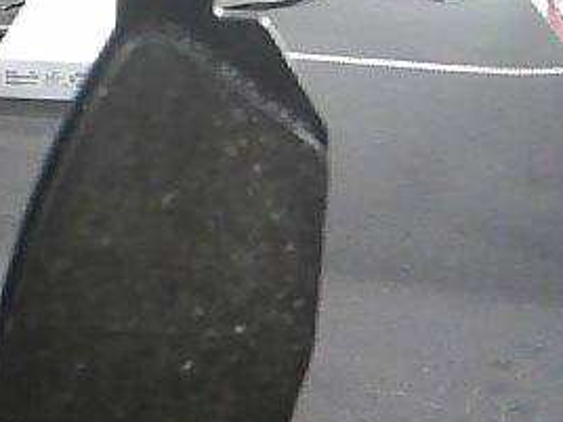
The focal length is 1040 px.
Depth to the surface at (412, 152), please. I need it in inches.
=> The surface at (412, 152) sits about 41.8 inches away.
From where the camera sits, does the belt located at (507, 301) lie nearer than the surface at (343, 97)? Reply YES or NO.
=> YES.
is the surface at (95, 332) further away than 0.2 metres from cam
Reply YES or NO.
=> NO.
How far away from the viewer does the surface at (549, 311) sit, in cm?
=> The camera is 77.4 centimetres from the surface at (549, 311).
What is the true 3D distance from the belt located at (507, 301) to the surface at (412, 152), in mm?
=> My estimate is 305 millimetres.
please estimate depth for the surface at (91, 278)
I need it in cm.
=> 10.8 centimetres from the camera.
